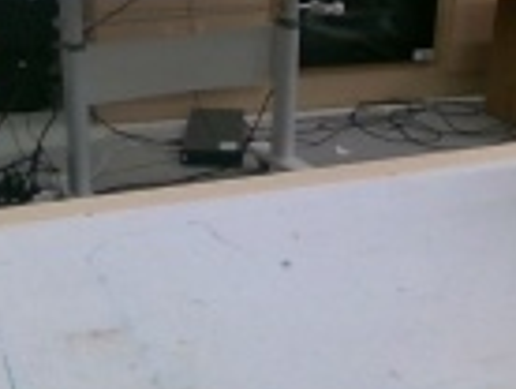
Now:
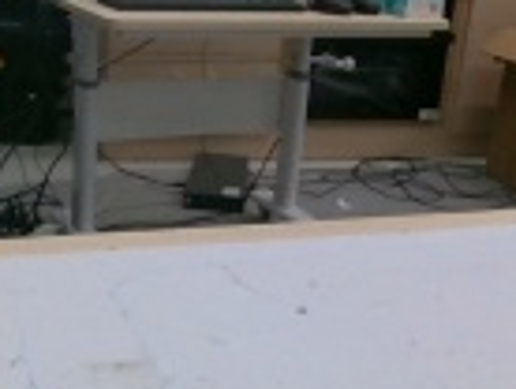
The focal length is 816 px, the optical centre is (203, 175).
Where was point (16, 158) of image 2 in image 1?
[8, 127]
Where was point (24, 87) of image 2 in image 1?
[12, 55]
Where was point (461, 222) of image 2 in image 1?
[450, 162]
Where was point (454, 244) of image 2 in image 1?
[442, 185]
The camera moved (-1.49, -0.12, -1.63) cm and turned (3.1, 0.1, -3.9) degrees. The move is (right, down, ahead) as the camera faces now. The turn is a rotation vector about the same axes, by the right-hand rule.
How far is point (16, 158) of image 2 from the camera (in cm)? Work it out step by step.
Same point in image 1: (8, 127)
Lens distortion: small
With the camera's turn undone = (8, 127) rotated by (-3.1, -0.1, 3.9) degrees = (9, 158)
Shift in x = 9 - 16 = -7 px, too small to triangulate
Estimated depth ~ 280.1 cm
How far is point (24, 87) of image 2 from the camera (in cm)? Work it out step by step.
Same point in image 1: (12, 55)
Lens distortion: small
With the camera's turn undone = (12, 55) rotated by (-3.1, -0.1, 3.9) degrees = (19, 87)
Shift in x = 19 - 24 = -5 px, too small to triangulate
Estimated depth ~ 285.5 cm
